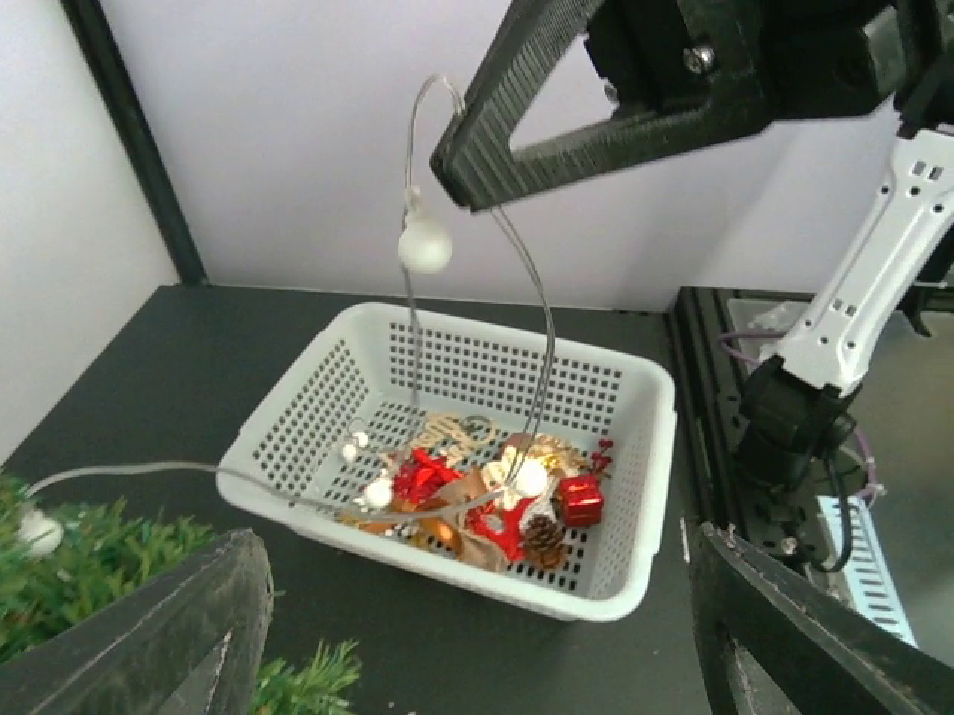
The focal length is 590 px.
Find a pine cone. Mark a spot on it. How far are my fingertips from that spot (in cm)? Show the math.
Where the fingertips would meet: pixel (483, 563), depth ~ 9.6 cm
Pine cone: pixel (544, 550), depth ~ 50.5 cm
Forward = object depth - fingertip depth = 50.5 - 9.6 = 40.9 cm
Right of the fingertips ~ 5.6 cm
Down from the fingertips ~ 13.0 cm
Total distance = sqrt(forward**2 + right**2 + down**2) = sqrt(40.9**2 + 5.6**2 + 13.0**2) = 43.3 cm
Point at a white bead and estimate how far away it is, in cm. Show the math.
Position in the image: (531, 477)
Opposite edges: (523, 497), (540, 462)
Apparent size = sqrt((540 - 523)**2 + (497 - 462)**2) = 39 px
Actual size ~ 3.8 cm
Distance from the camera = focal length * actual size / apparent size = 590 * 3.8 / 39 = 57.5 cm
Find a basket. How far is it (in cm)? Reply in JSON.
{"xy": [482, 365], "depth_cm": 61.8}
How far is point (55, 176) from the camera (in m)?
0.649
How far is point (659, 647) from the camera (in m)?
0.471
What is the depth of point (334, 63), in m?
0.677
